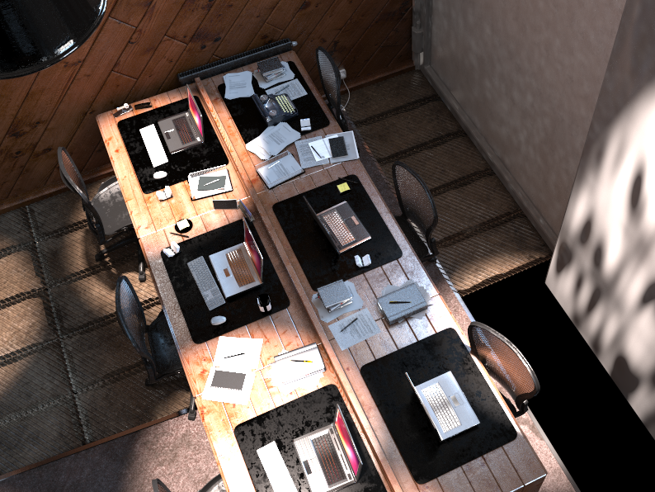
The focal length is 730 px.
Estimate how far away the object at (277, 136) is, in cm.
574.0
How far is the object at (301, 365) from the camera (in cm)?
465.3
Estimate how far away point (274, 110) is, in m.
5.80
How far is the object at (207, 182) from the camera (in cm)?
550.7
